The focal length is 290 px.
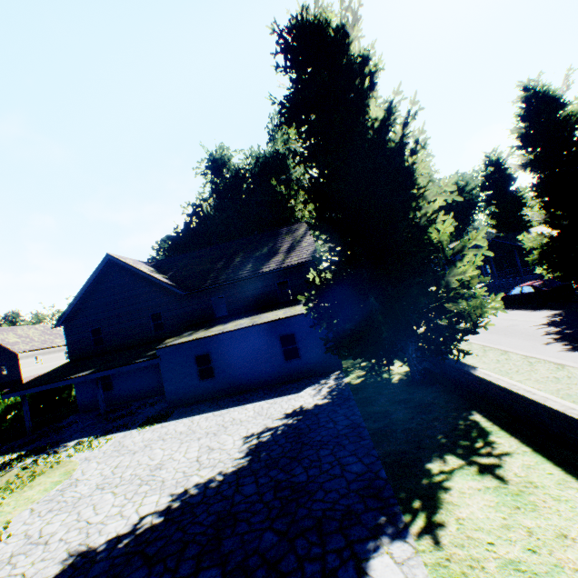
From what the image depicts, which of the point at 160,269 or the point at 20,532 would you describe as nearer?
the point at 20,532

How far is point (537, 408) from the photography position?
600 cm

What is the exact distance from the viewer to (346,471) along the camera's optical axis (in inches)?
252

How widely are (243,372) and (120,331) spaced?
39.8 feet

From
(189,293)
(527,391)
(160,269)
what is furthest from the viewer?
(160,269)

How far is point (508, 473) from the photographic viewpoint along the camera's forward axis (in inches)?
204

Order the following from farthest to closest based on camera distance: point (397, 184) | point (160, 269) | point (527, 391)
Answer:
point (160, 269)
point (397, 184)
point (527, 391)

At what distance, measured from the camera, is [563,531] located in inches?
154

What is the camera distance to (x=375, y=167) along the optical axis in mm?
9824

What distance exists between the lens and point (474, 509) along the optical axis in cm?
459

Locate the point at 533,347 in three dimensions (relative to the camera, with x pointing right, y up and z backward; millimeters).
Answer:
(9830, -2363, -11707)

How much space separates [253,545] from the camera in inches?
194

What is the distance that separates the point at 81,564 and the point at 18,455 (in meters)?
12.6

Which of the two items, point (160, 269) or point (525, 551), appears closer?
point (525, 551)

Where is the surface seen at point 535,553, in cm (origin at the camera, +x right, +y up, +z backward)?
(314, -337, -371)

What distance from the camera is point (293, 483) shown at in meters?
6.45

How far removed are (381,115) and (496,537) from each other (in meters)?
10.6

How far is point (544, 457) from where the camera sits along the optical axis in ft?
17.6

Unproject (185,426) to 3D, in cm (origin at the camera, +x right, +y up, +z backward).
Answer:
(-439, -586, -1231)

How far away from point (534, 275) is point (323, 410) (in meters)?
35.8

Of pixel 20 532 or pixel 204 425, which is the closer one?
pixel 20 532

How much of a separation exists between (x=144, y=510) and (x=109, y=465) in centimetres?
440

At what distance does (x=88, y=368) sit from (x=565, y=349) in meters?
24.1
